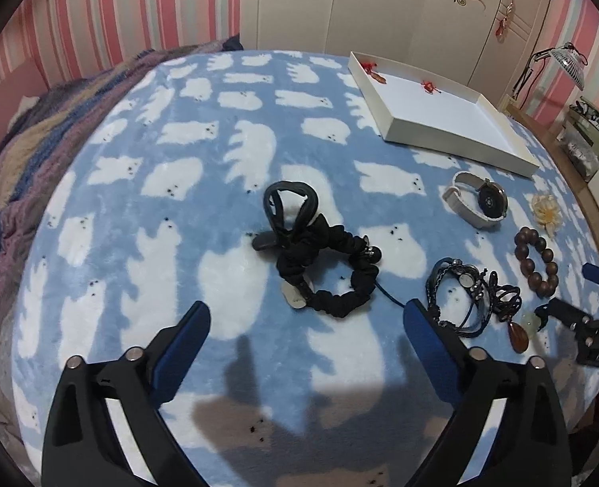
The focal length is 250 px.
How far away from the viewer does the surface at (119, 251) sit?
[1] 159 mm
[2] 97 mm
1

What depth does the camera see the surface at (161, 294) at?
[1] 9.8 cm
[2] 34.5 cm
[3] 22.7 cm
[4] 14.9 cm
4

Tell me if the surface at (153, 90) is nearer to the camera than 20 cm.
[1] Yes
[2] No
2

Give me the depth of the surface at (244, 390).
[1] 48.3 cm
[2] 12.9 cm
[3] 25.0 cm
2

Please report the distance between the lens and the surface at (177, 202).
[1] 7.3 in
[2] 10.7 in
1

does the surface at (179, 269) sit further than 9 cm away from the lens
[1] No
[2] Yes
2

